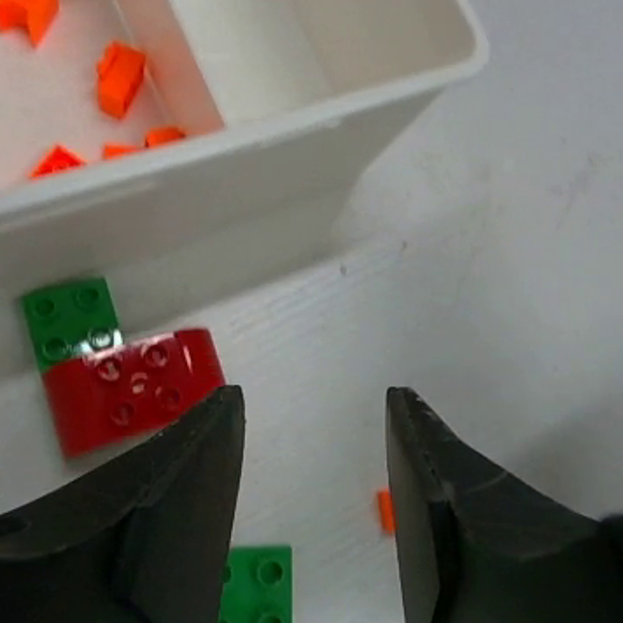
<question>Sweeping across the picture rightward, which of the green lego at (256,599) or the green-and-red joined lego at (128,389) gets touched first?
[a] the green-and-red joined lego
[b] the green lego</question>
<answer>[a] the green-and-red joined lego</answer>
<question>From the camera's view, which side of the green-and-red joined lego at (128,389) should I push, left or right, to slide it away from the green lego at (256,599)?
[a] left
[b] right</question>
<answer>[b] right</answer>
